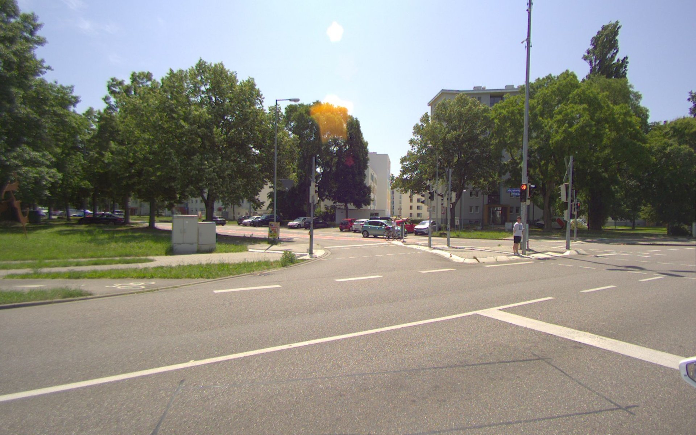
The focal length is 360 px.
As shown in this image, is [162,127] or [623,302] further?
[162,127]

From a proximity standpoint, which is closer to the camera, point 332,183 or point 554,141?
point 554,141

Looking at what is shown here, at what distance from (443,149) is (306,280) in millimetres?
40011

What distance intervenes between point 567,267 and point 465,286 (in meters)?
5.22

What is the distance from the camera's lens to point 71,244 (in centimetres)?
1594

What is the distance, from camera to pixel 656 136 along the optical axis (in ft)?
117

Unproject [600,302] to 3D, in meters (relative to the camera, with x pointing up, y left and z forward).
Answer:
(-1.45, -4.59, 6.56)

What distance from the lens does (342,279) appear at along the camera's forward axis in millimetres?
8792

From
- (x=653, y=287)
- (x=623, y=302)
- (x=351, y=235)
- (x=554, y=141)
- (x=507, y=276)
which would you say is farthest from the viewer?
(x=554, y=141)

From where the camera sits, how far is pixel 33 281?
817cm

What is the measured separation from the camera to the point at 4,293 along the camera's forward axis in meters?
6.44

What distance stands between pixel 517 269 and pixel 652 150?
116 feet

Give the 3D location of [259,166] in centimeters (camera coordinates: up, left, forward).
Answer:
(420, 752, 2931)

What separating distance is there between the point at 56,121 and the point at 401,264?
127 ft

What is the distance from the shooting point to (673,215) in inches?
1473

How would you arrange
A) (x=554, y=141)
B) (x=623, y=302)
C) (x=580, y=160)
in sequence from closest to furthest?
(x=623, y=302)
(x=554, y=141)
(x=580, y=160)

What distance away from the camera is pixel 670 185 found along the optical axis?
116 feet

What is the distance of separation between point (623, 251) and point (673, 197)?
27.9 m

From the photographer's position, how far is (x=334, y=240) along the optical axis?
24.5 m

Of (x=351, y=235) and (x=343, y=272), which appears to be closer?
(x=343, y=272)

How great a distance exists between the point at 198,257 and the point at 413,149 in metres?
44.0

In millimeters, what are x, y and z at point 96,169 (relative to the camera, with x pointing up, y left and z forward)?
(5035, 26509, 37271)

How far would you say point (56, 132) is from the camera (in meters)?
38.7
